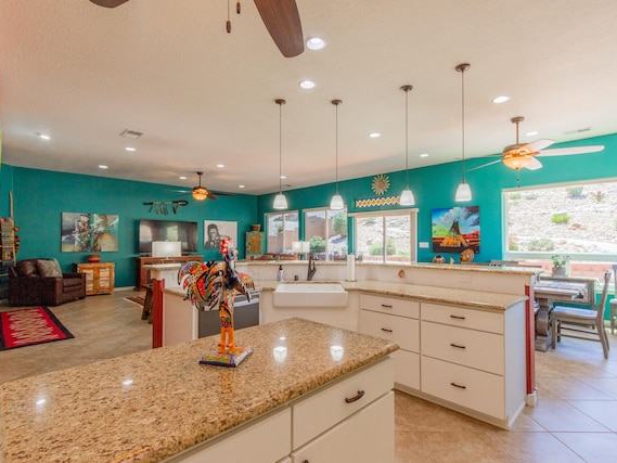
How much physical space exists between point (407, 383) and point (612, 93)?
11.9 feet

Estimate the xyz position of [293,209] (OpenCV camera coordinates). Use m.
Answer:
(-0.47, -0.66, 9.46)

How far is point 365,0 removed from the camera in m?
1.93

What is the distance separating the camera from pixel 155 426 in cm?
72

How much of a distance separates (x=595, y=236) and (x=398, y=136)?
3.46m

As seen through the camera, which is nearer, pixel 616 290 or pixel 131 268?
pixel 616 290

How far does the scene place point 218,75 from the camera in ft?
9.22

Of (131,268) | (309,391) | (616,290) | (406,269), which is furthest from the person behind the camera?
(131,268)

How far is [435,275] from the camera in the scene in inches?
119

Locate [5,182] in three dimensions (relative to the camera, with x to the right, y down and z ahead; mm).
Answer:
(-6060, -976, 6168)

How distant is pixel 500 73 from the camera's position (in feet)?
9.12

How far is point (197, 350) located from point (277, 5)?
1.47 metres

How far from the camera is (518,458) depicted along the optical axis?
1.92 meters

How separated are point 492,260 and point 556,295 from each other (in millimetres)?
1859

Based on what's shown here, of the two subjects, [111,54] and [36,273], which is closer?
[111,54]

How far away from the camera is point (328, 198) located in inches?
334

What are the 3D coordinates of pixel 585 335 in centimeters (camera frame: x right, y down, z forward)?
(382, 144, 432)

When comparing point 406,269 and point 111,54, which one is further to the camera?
point 406,269

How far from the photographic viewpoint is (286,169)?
6.74 m

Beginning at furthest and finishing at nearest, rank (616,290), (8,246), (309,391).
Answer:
1. (8,246)
2. (616,290)
3. (309,391)

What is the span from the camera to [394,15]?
2074mm

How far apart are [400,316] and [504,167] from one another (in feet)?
14.3

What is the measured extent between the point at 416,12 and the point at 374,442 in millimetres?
2442
